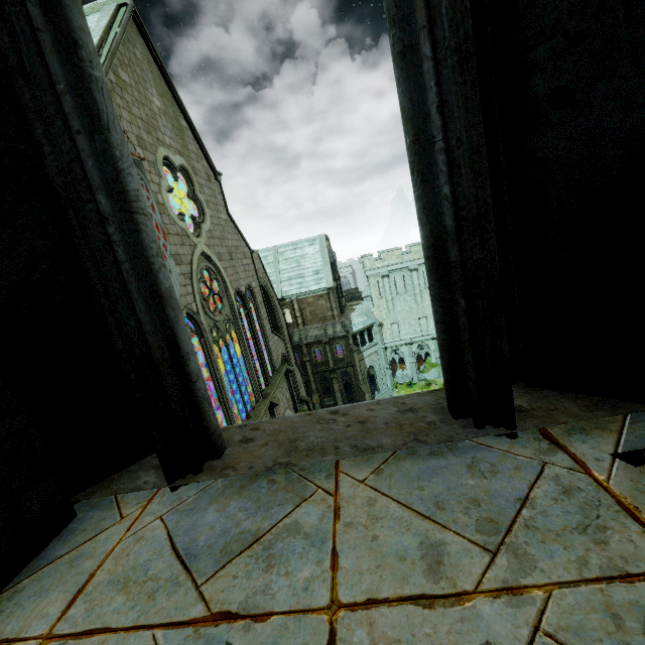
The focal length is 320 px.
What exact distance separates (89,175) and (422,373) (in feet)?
137

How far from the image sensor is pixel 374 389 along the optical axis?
1597 inches

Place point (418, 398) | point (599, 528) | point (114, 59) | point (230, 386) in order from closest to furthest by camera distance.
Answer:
1. point (599, 528)
2. point (418, 398)
3. point (114, 59)
4. point (230, 386)

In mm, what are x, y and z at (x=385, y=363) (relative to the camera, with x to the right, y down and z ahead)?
(7745, 5019, 39656)

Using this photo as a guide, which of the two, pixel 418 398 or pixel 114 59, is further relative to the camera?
pixel 114 59

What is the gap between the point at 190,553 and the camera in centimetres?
157

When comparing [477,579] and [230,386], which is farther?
[230,386]

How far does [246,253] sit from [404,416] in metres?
22.7

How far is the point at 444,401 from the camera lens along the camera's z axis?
227cm

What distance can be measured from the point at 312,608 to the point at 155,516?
45.9 inches

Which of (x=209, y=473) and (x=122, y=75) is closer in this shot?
(x=209, y=473)

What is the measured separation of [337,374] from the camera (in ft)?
121

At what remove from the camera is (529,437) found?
1.81 m

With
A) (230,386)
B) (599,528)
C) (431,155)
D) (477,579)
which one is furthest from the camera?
(230,386)

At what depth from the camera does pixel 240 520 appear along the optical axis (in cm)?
170

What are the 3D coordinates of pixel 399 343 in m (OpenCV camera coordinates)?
(9.44, 2.53, 39.47)

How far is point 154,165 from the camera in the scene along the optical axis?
1348 cm

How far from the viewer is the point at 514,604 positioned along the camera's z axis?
3.51 feet

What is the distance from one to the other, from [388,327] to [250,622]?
39108mm

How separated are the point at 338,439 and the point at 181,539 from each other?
101 centimetres

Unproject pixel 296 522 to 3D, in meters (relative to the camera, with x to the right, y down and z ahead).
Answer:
(-0.13, 1.00, 1.61)

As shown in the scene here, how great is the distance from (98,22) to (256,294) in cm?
1524

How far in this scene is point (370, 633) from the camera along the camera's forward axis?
1.08 meters
